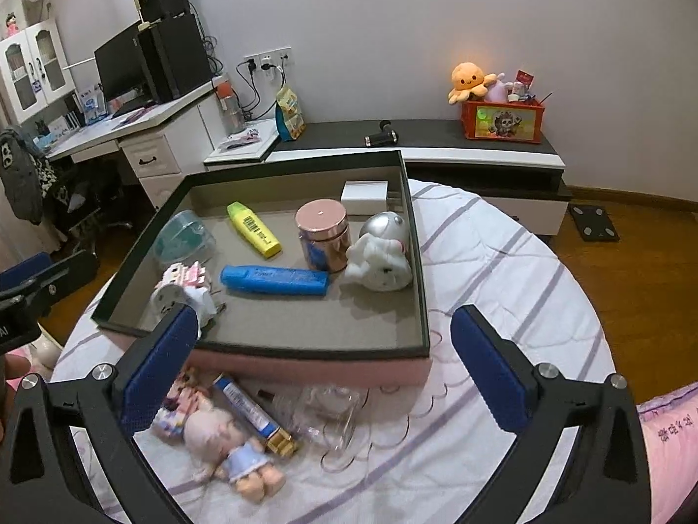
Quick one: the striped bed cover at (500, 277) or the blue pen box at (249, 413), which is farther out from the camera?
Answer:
the striped bed cover
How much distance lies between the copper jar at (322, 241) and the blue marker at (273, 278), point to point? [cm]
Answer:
5.5 centimetres
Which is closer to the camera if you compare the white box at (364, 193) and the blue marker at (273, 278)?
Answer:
the blue marker
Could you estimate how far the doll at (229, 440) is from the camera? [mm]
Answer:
150 millimetres
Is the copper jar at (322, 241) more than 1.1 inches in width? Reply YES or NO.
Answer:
YES
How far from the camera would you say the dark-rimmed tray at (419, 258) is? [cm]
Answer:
19.7 centimetres
